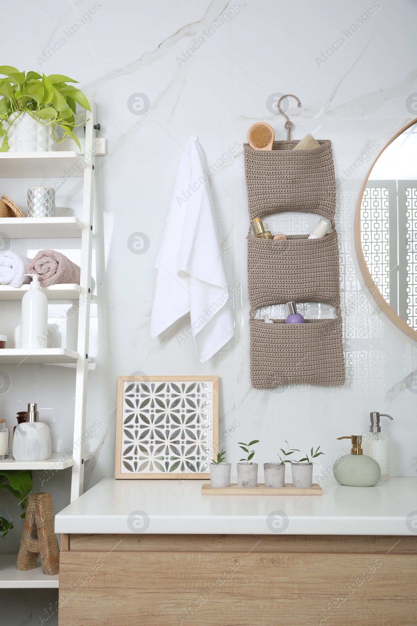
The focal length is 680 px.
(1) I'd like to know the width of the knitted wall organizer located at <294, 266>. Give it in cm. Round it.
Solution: Something like 24cm.
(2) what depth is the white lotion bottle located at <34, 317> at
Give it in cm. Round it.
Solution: I'd say 163cm.
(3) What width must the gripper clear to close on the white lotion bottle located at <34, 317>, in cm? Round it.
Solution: About 6cm, judging by the image.
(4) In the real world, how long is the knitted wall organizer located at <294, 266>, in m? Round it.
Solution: I make the knitted wall organizer located at <294, 266> about 0.77m.
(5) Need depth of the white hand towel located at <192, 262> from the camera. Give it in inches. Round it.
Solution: 70in.
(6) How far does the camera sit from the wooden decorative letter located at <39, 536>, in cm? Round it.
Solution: Looks like 159cm.
